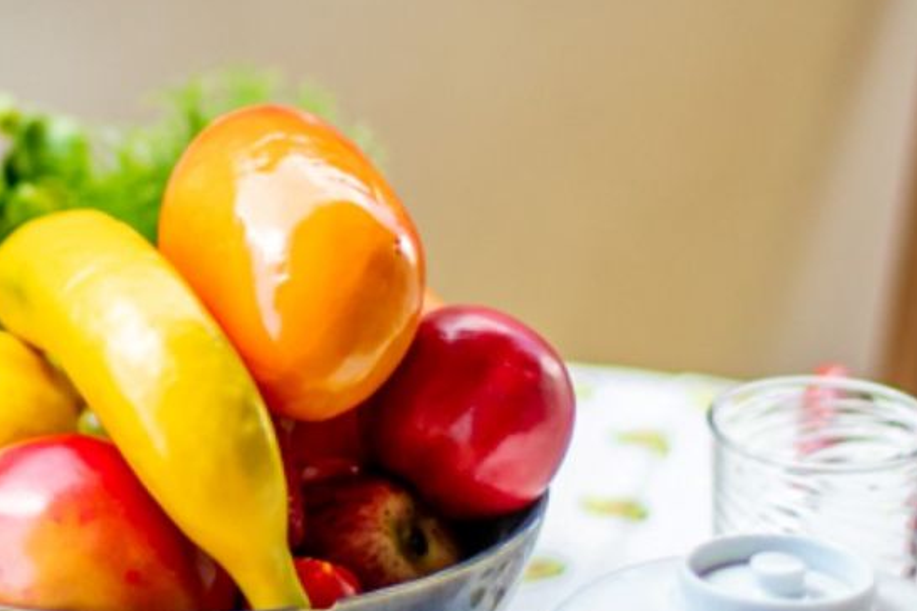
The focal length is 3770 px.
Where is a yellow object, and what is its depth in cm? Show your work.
Location: (155, 385)
Endpoints: (36, 220), (308, 605)
Span in pixels = sqrt((308 - 36)^2 + (605 - 220)^2) = 471 px
True span ≈ 14.1 cm
Distance from the camera = focal length * true span / span in pixels = 3770 * 14.1 / 471 = 112.9 cm
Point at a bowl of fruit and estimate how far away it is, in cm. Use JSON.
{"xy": [170, 460], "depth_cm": 111.5}
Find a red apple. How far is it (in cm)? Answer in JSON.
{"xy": [64, 536], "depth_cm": 111.3}
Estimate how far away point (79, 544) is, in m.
1.112
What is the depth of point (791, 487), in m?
1.354
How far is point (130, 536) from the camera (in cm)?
111.9
